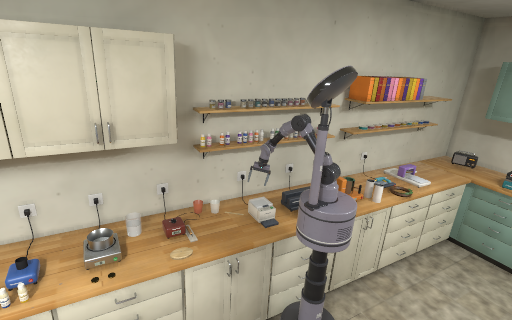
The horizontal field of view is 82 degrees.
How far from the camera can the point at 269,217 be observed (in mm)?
2206

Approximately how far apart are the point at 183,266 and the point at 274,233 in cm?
66.8

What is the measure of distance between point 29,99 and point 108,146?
0.404m

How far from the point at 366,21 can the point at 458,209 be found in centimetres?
246.8

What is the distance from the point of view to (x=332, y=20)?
2.453m

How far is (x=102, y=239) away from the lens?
177.8 centimetres

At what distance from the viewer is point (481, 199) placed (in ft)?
11.305

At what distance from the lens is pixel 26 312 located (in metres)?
1.359

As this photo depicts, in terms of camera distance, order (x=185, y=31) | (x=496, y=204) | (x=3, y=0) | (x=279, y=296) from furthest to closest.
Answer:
(x=496, y=204)
(x=279, y=296)
(x=185, y=31)
(x=3, y=0)

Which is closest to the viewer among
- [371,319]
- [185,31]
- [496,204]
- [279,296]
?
[185,31]

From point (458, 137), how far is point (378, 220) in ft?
7.368

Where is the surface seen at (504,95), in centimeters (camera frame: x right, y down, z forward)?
(272.5, -70.7, 321.0)

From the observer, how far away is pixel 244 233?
6.721 ft

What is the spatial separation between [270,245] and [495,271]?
2.804 m

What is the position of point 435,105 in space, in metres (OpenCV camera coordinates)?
(2.209, -0.671, 3.603)

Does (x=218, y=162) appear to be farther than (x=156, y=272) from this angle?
Yes

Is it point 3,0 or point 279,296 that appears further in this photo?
point 279,296

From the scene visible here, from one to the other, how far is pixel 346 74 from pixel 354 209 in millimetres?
773

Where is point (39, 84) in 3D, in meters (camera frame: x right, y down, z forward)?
(-1.021, -0.356, 1.381)

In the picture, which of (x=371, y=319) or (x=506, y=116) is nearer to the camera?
(x=371, y=319)

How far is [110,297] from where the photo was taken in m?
1.573

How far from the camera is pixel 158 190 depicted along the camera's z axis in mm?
2168

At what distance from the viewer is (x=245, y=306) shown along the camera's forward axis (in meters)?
2.137
